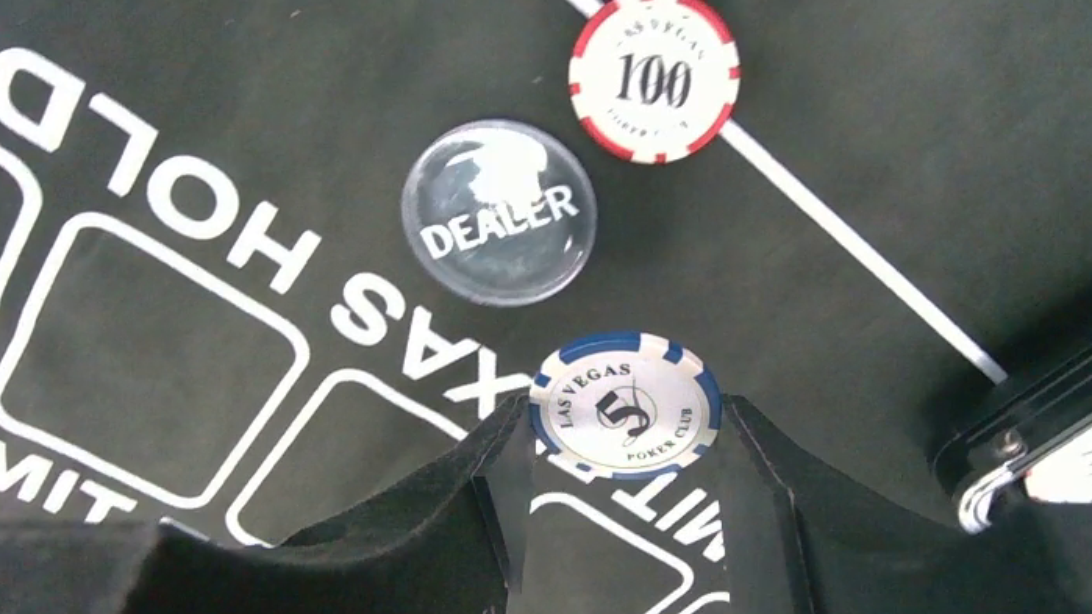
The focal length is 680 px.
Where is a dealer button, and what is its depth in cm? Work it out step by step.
Location: (500, 214)
Endpoints: (432, 146), (568, 281)
Apparent span = sqrt((568 - 432)^2 + (281 - 146)^2) = 192 px
Actual span ≈ 4.9 cm
Distance from the camera = focal length * actual span / apparent span = 680 * 4.9 / 192 = 17.4 cm
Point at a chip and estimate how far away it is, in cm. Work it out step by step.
Location: (656, 71)
Endpoints: (569, 75), (738, 75)
Apparent span = 738 - 569 = 169 px
Actual span ≈ 4.0 cm
Distance from the camera = focal length * actual span / apparent span = 680 * 4.0 / 169 = 16.1 cm
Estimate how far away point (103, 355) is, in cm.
20.4
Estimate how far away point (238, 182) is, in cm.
17.7
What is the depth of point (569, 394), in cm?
13.5
